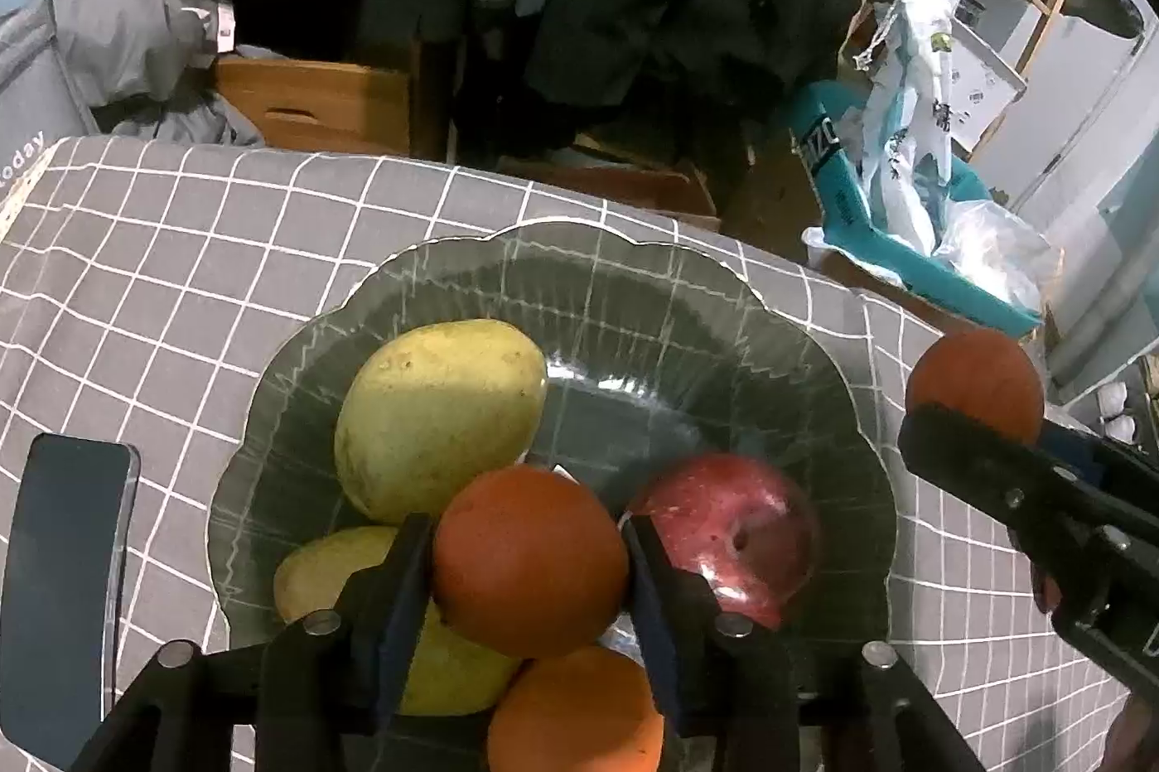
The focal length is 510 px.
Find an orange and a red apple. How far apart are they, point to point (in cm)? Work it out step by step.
Orange: pixel (529, 562), depth ≈ 9.3 cm
Red apple: pixel (732, 522), depth ≈ 14.3 cm
Gap in the image plane ≈ 6.3 cm
Depth gap = 14.3 - 9.3 = 5.0 cm
Total distance = sqrt(gap in the image plane^2 + depth gap^2) = sqrt(6.3^2 + 5.0^2) = 8.0 cm
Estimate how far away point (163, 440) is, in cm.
19.1
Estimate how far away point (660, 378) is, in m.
0.227
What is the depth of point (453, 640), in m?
0.131
